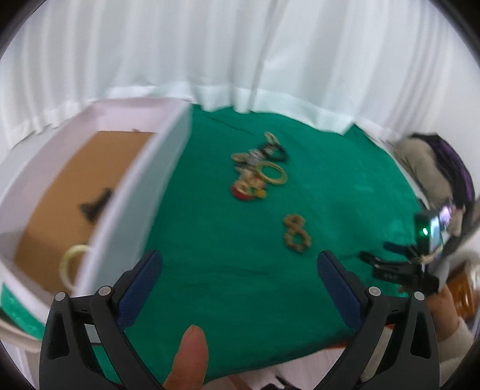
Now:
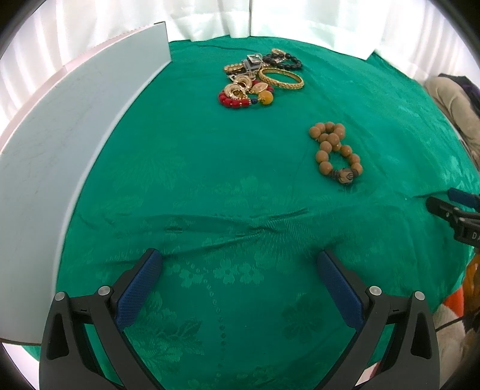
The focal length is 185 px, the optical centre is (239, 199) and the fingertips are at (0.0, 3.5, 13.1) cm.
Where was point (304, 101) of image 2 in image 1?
[284, 194]
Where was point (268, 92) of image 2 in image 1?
[262, 189]
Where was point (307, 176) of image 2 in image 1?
[277, 247]
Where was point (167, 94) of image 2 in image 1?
[194, 178]
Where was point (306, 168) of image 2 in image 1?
[277, 243]
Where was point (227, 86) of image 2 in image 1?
[236, 180]
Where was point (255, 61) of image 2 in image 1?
[255, 158]
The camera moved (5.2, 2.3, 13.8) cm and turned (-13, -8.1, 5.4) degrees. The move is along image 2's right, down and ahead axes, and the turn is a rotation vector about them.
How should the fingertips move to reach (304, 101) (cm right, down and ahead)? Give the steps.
In image 1: (284, 194)
Lens distortion: too large to triangulate
Depth ≈ 19.8 cm
Right of the camera ≈ 8.1 cm
Down from the camera ≈ -12.3 cm
Offset = (right, down, depth) - fingertips = (8.1, -12.3, 19.8) - (0.0, 3.5, 13.1) = (8.1, -15.8, 6.7) cm
Would the fingertips close on that exact spot? no
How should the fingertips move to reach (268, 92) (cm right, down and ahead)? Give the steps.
In image 1: (262, 189)
Lens distortion: too large to triangulate
Depth ≈ 18.6 cm
Right of the camera ≈ 3.4 cm
Down from the camera ≈ -12.4 cm
Offset = (right, down, depth) - fingertips = (3.4, -12.4, 18.6) - (0.0, 3.5, 13.1) = (3.4, -15.9, 5.5) cm
Would the fingertips close on that exact spot? no
